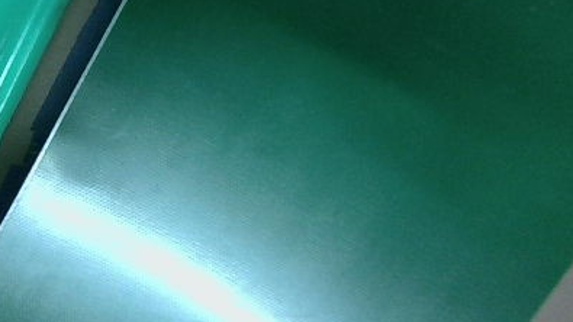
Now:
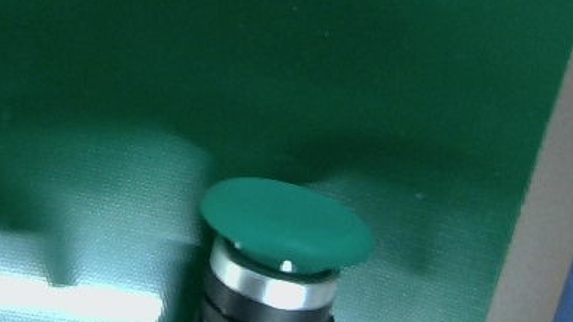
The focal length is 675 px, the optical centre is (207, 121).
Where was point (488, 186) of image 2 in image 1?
out of view
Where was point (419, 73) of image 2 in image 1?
out of view
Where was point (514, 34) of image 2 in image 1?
out of view
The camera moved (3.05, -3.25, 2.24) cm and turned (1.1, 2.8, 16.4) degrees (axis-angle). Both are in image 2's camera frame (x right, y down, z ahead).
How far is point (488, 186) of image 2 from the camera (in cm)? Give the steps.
Match in image 1: out of view, so can't triangulate
Depth ≈ 16.9 cm
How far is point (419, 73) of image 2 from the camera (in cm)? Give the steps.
Match in image 1: out of view, so can't triangulate
Depth ≈ 16.5 cm
